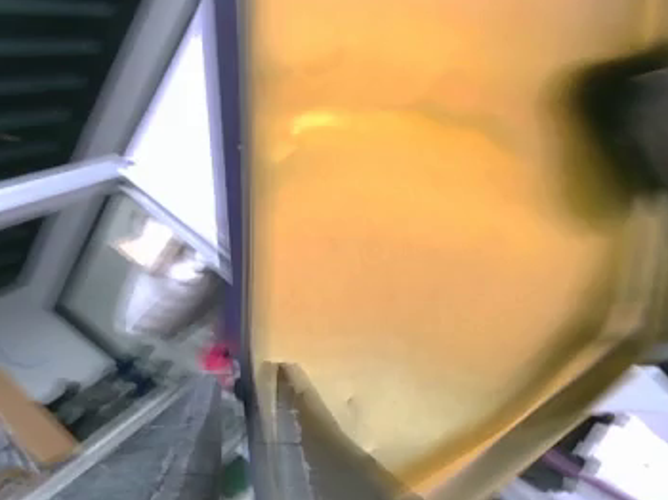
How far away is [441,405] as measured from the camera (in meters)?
0.22

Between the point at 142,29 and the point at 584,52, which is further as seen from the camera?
the point at 142,29

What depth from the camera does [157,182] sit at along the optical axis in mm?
954

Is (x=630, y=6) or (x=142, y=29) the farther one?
(x=142, y=29)

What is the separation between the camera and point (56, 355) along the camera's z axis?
2.76 meters

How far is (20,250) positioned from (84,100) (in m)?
0.65

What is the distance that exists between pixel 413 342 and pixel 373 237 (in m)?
0.04

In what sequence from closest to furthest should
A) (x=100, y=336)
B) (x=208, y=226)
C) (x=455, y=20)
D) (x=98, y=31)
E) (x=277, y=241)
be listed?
1. (x=277, y=241)
2. (x=455, y=20)
3. (x=208, y=226)
4. (x=98, y=31)
5. (x=100, y=336)

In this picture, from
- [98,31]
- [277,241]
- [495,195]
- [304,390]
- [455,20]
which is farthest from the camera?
[98,31]

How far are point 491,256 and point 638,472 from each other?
427 mm

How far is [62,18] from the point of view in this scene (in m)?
2.39

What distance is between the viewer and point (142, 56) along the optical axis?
2699mm

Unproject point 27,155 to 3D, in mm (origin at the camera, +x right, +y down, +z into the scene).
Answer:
(-1113, -344, 2675)

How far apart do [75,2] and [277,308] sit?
2513mm

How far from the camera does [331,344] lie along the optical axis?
17.7 cm

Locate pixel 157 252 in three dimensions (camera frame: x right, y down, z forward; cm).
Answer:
(-53.4, 0.9, 225.0)

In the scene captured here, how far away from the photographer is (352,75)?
162mm

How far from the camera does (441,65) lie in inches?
7.09

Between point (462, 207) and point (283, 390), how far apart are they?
3.70 inches

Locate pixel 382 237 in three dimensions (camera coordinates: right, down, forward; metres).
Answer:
(0.011, -0.003, 0.182)

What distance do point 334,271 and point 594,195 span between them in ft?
0.38

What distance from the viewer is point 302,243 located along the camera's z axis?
0.533 feet

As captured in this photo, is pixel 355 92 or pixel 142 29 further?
pixel 142 29
